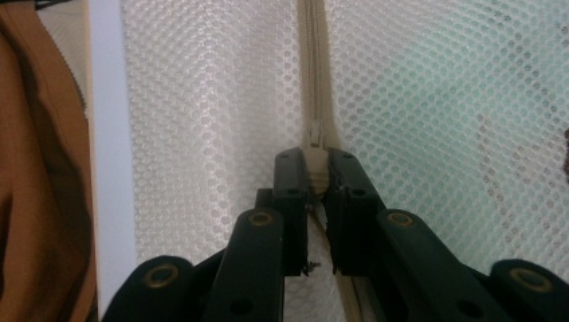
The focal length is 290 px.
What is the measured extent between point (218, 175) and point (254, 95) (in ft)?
0.120

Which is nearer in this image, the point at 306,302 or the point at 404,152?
the point at 306,302

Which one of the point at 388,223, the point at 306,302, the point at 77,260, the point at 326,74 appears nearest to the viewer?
the point at 388,223

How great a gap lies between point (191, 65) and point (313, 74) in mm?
51

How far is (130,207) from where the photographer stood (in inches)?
4.63

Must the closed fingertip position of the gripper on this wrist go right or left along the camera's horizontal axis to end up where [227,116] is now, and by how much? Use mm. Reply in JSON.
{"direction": "left", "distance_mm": 32}

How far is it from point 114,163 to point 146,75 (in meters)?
0.038

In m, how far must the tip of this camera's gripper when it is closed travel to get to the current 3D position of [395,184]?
0.038

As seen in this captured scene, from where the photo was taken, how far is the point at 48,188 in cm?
16.4

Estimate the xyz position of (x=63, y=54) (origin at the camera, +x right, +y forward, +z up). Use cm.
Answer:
(-13.7, 18.0, 6.7)

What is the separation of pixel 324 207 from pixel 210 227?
1.94 inches

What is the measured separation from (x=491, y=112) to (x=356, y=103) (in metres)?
0.061

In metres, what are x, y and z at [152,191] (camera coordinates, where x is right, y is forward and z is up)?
(-0.053, 0.119, -0.012)

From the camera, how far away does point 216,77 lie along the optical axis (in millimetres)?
121

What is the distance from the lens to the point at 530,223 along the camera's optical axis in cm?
11.9

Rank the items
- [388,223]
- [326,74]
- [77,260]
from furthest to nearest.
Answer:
[77,260] > [326,74] > [388,223]

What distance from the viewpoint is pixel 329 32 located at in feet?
0.408

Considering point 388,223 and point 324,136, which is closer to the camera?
point 388,223

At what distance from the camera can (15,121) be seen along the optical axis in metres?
0.161

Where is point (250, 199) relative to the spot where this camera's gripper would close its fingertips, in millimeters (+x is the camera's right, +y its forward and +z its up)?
(-22, 5, -7)

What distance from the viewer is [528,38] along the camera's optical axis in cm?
12.6

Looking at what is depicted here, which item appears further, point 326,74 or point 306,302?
point 326,74

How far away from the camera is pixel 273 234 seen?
66 millimetres

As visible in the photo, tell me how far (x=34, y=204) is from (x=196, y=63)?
0.408 ft

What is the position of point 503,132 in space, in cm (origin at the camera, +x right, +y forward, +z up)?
(9.4, 12.3, 1.3)

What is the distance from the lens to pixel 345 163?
8.7cm

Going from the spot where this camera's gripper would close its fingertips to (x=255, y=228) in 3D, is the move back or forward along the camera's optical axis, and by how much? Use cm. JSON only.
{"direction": "back", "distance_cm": 4.5}
